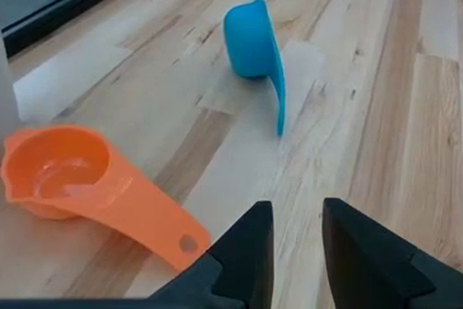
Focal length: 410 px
Input: From the camera's view, which way, left or right, would the gripper need to slide to meet the orange cup @ 71,179? Format: JSON
Output: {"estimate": "left"}
Input: For someone standing across from the camera and looking straight back at it, is the light blue cup @ 253,53 to the left or right of the orange cup @ 71,179? Format: JSON
Output: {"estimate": "left"}
